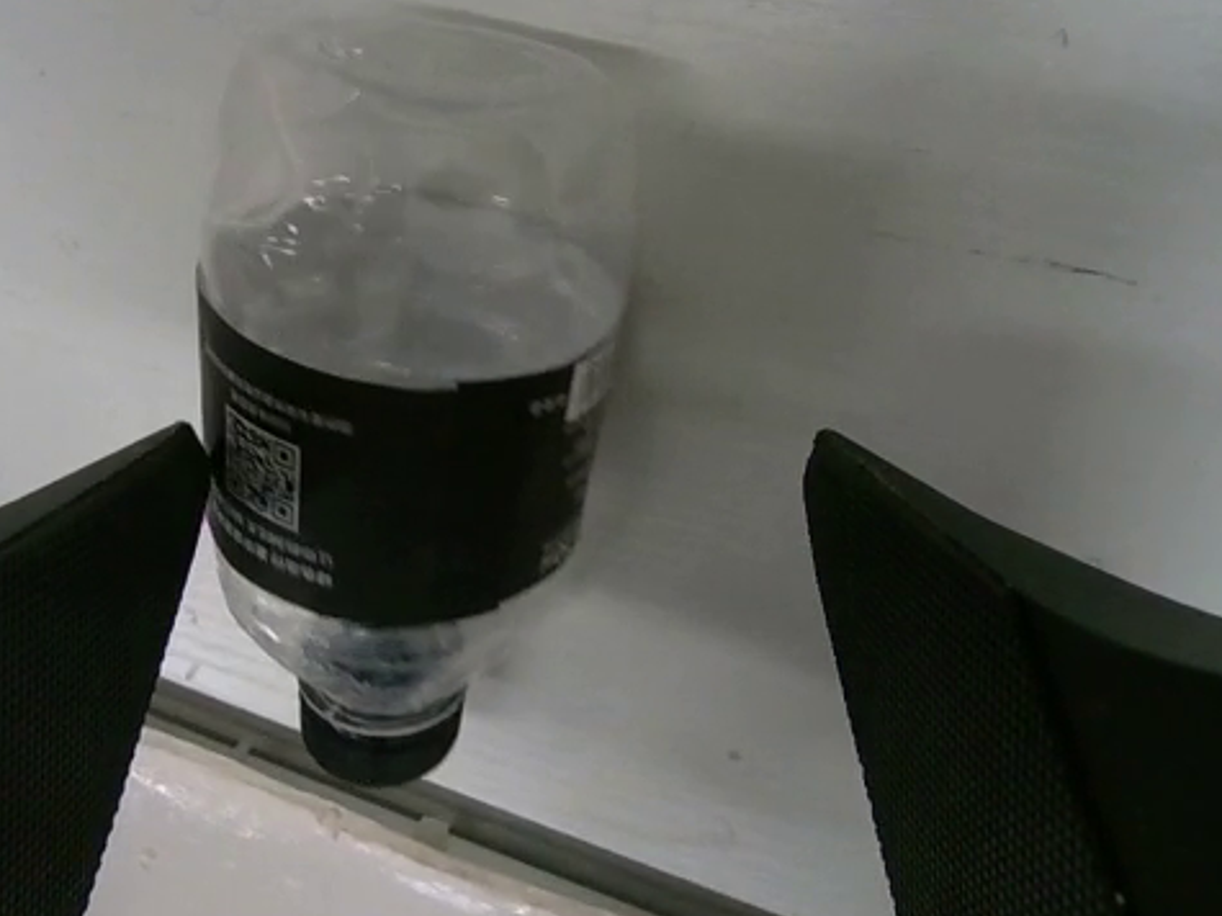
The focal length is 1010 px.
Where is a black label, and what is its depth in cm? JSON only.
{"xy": [371, 505], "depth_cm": 13.7}
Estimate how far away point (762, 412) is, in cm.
17.3
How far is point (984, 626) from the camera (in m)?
0.090
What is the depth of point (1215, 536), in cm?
15.5
